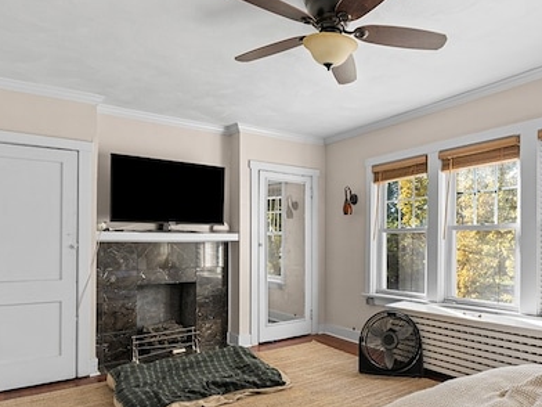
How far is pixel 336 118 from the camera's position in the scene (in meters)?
4.49

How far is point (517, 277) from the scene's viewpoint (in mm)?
3104

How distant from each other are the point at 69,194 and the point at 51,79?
3.07 ft

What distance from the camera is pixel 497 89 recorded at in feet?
10.8

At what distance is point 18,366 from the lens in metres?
3.70

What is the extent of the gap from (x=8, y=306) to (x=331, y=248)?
3252 millimetres

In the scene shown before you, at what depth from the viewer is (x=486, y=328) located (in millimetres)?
2997

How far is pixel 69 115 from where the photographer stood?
13.3 feet

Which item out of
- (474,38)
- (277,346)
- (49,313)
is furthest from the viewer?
(277,346)

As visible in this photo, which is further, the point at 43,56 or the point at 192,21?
the point at 43,56

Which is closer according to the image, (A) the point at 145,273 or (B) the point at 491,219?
(B) the point at 491,219

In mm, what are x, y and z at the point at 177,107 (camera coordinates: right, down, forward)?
(-871, -918, 4351)

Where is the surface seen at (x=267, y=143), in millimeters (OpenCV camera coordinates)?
(-13, -694, 5065)

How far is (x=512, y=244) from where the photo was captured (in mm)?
3232

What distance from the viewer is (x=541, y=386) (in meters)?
1.41

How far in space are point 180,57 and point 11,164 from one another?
1.73 meters

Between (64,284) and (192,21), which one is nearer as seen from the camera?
(192,21)

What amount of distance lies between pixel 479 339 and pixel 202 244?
2.97m

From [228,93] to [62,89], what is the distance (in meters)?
1.38

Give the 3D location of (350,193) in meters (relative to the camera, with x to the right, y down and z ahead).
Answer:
(0.96, -0.12, 4.93)

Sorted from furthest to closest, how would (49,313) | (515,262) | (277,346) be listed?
(277,346) → (49,313) → (515,262)

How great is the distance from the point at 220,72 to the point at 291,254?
2446mm

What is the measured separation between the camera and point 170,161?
452 cm
